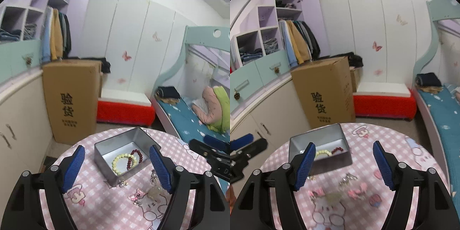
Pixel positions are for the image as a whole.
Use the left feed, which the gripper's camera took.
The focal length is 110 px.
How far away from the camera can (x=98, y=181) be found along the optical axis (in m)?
0.224

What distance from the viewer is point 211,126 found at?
1020 mm

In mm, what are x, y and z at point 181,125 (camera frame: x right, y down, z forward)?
(697, 109, 987)

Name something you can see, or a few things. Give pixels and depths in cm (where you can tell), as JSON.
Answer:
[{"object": "metal tin", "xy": [112, 150], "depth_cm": 30.5}, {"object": "bench", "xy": [103, 203], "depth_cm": 17.9}, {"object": "pale green bracelet", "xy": [119, 163]}]

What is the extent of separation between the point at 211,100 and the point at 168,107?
0.681m

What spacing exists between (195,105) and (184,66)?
2.059 ft

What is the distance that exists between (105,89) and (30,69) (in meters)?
1.034

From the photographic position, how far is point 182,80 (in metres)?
1.467

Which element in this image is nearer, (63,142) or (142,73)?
(63,142)

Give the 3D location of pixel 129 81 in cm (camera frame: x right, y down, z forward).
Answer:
(20.5, -48.3, 150.1)

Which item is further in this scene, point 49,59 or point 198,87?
point 198,87

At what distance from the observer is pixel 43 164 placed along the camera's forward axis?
83.7 centimetres

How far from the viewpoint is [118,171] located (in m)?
0.253

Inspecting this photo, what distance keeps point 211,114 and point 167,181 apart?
152.4 cm

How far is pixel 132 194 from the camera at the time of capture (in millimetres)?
205

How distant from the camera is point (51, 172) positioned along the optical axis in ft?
0.206

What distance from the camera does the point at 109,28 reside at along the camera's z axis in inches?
41.88

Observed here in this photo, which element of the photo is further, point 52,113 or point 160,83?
point 160,83
